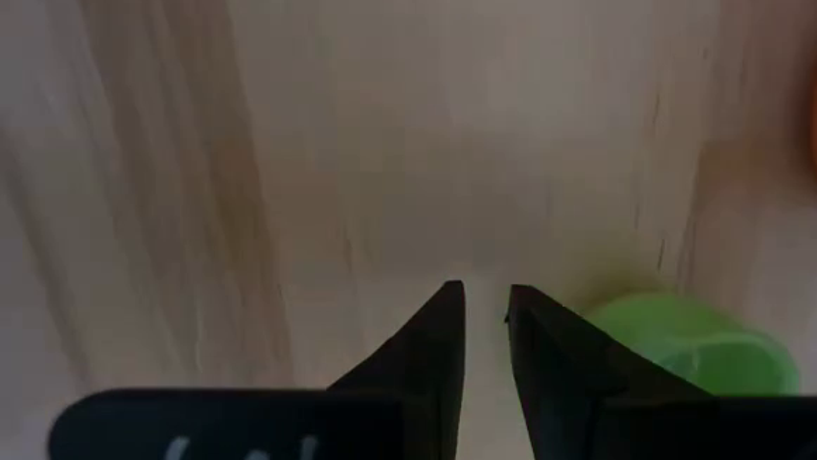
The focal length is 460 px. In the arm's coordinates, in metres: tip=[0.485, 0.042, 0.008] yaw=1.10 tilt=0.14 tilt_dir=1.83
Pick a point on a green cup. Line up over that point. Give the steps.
Green cup: at (720, 355)
Where the gripper would land: (487, 290)
Error right in the image ≈ 0.062 m
Error up in the image ≈ -0.018 m
Image right, in the arm's axes = (cos(yaw), sin(yaw)) = (cos(1.10), sin(1.10)) = (0.454, 0.891)
Image up, in the arm's axes = (-sin(yaw), cos(yaw)) = (-0.891, 0.454)
Move = error right × image right + error up × image up = 0.062 × (0.454, 0.891) + (-0.018) × (-0.891, 0.454) = (0.044, 0.047) m
Goal = tip + move = (0.485, 0.042) + (0.044, 0.047) = (0.529, 0.089) m
Length of the move = √(0.044² + 0.047²) = 0.064 m
Lined up already (within 0.02 m)? 0.064 ≥ 0.02, so no
